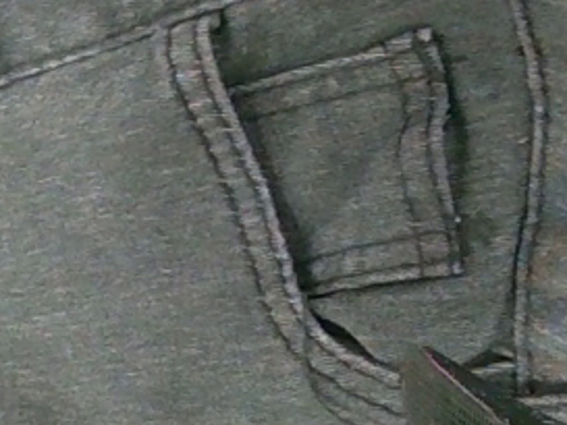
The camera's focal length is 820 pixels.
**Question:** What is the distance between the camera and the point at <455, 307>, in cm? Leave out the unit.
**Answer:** 17.1

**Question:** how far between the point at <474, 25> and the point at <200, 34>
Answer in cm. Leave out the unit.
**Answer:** 5.5

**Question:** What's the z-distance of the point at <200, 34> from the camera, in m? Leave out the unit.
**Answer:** 0.174

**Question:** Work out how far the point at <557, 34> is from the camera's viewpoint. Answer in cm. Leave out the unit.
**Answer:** 16.1

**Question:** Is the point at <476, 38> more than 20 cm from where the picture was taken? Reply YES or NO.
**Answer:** NO

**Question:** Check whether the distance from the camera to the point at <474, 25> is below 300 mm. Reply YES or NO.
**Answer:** YES

